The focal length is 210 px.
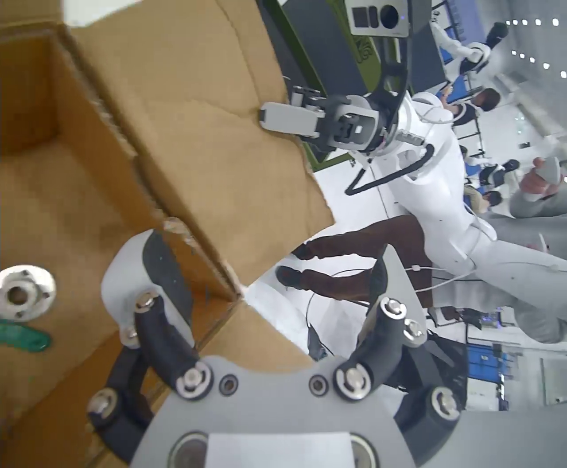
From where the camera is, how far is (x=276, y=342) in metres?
0.181

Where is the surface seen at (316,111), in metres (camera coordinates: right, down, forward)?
(0.035, -0.107, 0.180)

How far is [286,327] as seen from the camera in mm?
783

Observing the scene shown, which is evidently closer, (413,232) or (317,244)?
(413,232)

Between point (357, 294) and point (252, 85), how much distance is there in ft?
3.096

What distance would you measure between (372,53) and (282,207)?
1.949 ft

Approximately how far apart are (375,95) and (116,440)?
12.66 inches

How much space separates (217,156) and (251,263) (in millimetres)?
92

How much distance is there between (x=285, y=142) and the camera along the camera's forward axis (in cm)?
19.0

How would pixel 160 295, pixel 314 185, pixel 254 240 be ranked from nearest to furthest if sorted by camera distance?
pixel 160 295
pixel 254 240
pixel 314 185

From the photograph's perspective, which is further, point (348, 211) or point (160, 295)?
point (348, 211)

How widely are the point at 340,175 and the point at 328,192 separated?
13.19 inches

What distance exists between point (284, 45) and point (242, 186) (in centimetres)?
103.6

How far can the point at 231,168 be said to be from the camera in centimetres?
16.4

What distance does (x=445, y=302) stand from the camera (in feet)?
2.212

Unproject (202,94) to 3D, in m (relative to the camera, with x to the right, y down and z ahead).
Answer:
(-0.050, -0.097, 0.142)

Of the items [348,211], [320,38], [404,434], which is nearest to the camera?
[404,434]

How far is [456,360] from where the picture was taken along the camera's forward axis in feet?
4.568

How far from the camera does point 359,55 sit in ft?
1.746

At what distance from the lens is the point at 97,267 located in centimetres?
22.9

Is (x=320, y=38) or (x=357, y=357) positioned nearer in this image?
(x=357, y=357)

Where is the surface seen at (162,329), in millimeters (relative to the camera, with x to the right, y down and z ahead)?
(-38, 31, 69)

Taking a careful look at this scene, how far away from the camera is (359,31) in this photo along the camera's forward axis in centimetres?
18.2
